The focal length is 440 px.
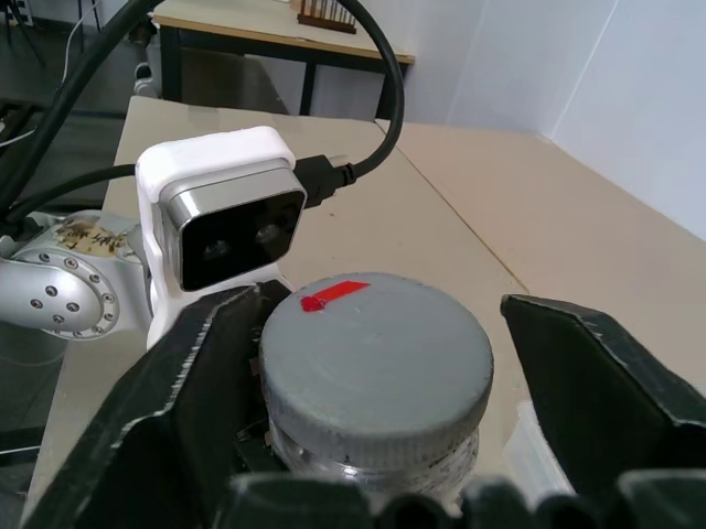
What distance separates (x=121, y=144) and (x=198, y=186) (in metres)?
0.47

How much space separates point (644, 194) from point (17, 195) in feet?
2.71

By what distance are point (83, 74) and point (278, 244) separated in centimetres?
8.1

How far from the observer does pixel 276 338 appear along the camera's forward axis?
0.08 metres

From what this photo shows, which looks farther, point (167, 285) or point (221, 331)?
point (167, 285)

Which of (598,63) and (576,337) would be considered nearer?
(576,337)

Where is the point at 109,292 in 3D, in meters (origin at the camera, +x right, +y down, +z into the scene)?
(-0.116, 0.015, 0.209)

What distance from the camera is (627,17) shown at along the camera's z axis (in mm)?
737

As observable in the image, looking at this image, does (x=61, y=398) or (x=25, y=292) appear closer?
(x=25, y=292)

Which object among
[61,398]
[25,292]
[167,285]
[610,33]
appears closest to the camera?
[167,285]

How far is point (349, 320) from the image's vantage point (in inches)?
3.37

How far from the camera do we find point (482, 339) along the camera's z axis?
83mm

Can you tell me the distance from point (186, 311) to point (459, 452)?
53 mm

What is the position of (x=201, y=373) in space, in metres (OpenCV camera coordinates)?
(-0.022, 0.017, 0.065)

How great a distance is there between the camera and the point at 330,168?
164mm

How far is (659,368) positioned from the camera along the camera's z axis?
64 mm

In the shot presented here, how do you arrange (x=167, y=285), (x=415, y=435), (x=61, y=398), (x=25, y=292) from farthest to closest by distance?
(x=61, y=398)
(x=25, y=292)
(x=167, y=285)
(x=415, y=435)

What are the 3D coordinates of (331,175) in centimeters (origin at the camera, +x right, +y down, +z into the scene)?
(-0.7, -3.3, 16.3)

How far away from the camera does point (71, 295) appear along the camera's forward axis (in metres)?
0.20

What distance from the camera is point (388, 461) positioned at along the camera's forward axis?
0.222 ft

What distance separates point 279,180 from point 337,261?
0.27 m

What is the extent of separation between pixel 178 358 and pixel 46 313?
18.9 centimetres

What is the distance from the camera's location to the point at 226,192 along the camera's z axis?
0.12 meters
